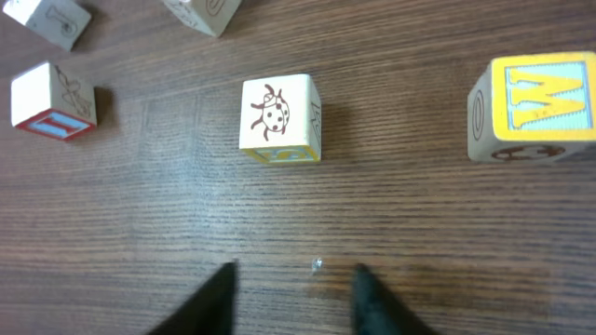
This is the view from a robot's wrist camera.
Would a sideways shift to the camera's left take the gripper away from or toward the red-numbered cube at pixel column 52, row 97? toward
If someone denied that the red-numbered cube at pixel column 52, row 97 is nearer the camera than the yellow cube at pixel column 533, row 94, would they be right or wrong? right
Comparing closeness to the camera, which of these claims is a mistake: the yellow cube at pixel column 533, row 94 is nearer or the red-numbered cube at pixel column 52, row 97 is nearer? the red-numbered cube is nearer
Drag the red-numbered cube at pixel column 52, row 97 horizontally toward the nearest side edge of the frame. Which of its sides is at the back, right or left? right
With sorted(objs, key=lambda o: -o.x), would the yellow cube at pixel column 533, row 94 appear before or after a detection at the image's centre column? before
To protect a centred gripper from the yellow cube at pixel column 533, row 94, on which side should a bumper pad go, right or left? right
